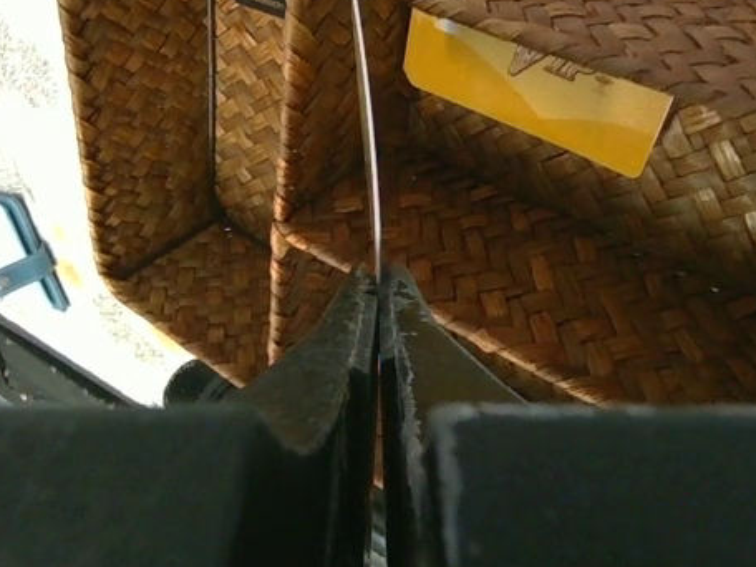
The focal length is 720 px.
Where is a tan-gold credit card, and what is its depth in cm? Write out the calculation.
Pixel: (581, 108)
Endpoints: (406, 53), (657, 139)
Span in the image = √((657 - 406)² + (139 - 53)²) = 265 px
Real span ≈ 8.8 cm
Depth = focal length · real span / span in the image = 720 · 8.8 / 265 = 23.9 cm
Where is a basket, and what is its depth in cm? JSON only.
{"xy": [654, 289], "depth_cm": 23.9}
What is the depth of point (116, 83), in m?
0.296
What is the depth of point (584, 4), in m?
0.180
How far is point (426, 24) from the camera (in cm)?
24.3
